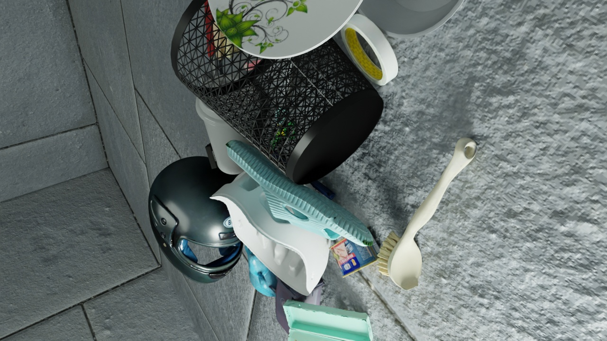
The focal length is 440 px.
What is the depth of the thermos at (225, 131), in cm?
94.8
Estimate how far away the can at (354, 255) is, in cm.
75.2
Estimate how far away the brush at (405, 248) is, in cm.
58.4
